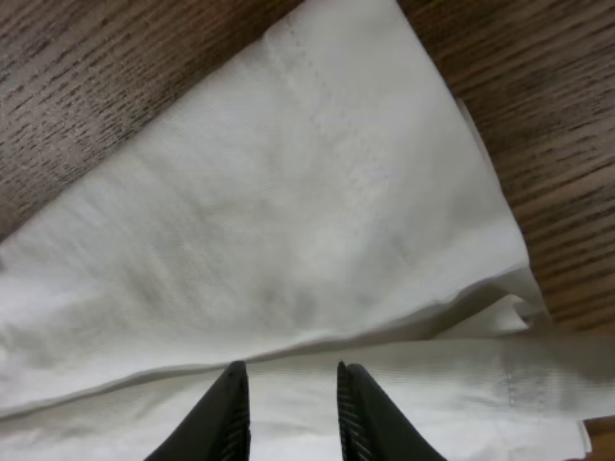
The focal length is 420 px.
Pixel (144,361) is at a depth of 14.7cm.
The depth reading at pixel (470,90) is 9.5cm.
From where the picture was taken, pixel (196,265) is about 12.5cm away.
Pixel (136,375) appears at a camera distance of 15.3cm.
